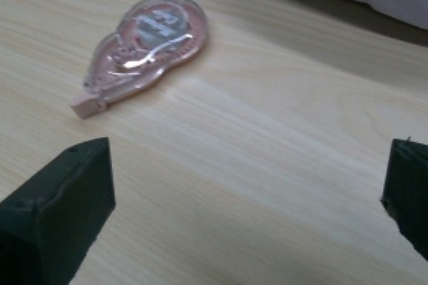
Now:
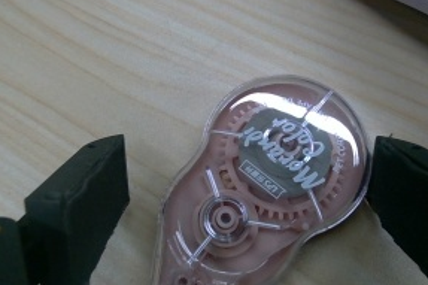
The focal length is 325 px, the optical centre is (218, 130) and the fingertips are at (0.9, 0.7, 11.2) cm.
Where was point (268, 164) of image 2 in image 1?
[147, 28]
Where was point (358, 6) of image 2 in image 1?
out of view
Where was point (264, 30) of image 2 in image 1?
out of view
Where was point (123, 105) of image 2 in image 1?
[78, 25]
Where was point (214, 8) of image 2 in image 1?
out of view
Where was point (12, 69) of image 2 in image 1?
[16, 16]
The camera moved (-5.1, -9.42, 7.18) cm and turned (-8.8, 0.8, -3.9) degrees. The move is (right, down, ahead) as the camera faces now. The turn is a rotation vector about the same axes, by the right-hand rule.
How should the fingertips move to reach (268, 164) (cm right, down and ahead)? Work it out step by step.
Same point in image 1: (147, 28)
Lens distortion: small
Without the rotation = (147, 28) rotated by (8.8, -0.8, 3.9) degrees = (147, -36)
Parallax in y = -36 - 164 = -200 px
Pixels from centre = -36 - 130 = -166 px
Depth = (focal length * move down - pixels from centre * move ahead) / parallax = (325 * (-9.42) - (-166) * 7.18) / (-200) = (-3061.5 - (-1191.88)) / (-200) = -1869.62 / (-200) = 9.3 cm
Right of the camera = (x - centre x) * depth / focal length = (268 - 218) * 9.3 / 325 = 1.4 cm
Down from the camera = (y - centre y) * depth / focal length = (164 - 130) * 9.3 / 325 = 1.0 cm
Offset = (right, down, depth) - fingertips = (1.4, 1.0, 9.3) - (0.9, 0.7, 11.2) = (0.5, 0.3, -1.9) cm
Between the fingers? yes
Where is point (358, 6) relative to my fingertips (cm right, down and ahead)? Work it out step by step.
Same point in image 1: out of view, so can't triangulate
Depth: about 13.5 cm
Right of the camera = (x - centre x) * depth / focal length = (358 - 218) * 13.5 / 325 = 5.8 cm
Down from the camera = (y - centre y) * depth / focal length = (6 - 130) * 13.5 / 325 = -5.2 cm
Offset = (right, down, depth) - fingertips = (5.8, -5.2, 13.5) - (0.9, 0.7, 11.2) = (4.9, -5.9, 2.3) cm
Between the fingers? no
